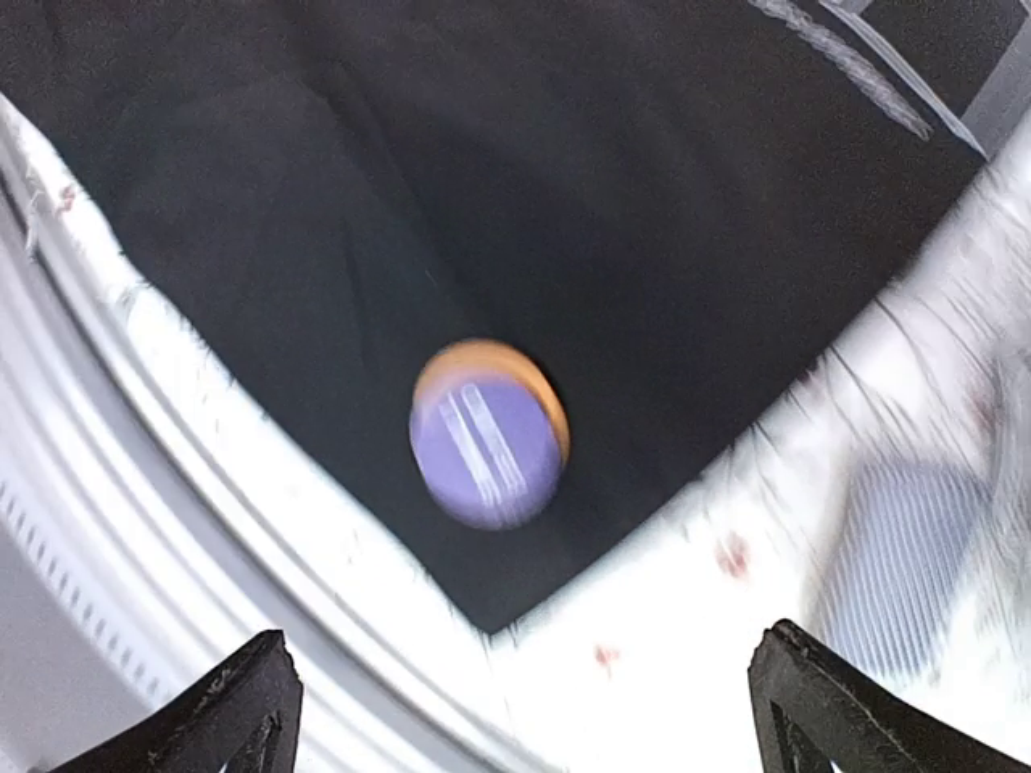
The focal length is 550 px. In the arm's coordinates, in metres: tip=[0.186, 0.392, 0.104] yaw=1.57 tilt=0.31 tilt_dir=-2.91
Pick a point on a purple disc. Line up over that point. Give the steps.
Purple disc: at (485, 443)
Going straight down, the gripper lands at: (543, 499)
Gap right in the picture: about -0.019 m
Gap up in the picture: about 0.020 m
Picture right, in the arm's axes = (cos(yaw), sin(yaw)) = (cos(1.57), sin(1.57)) = (0.001, 1.000)
Picture up, in the arm's axes = (-sin(yaw), cos(yaw)) = (-1.000, 0.001)
Move = gap right * picture right + gap up * picture up = -0.019 * (0.001, 1.000) + 0.020 * (-1.000, 0.001) = (-0.020, -0.019) m
Target = tip + move = (0.186, 0.392) + (-0.020, -0.019) = (0.166, 0.373) m
Length of the move = sqrt((-0.020)^2 + (-0.019)^2) = 0.028 m
Lined up before moving (within 0.02 m)? 0.028 >= 0.02, so no
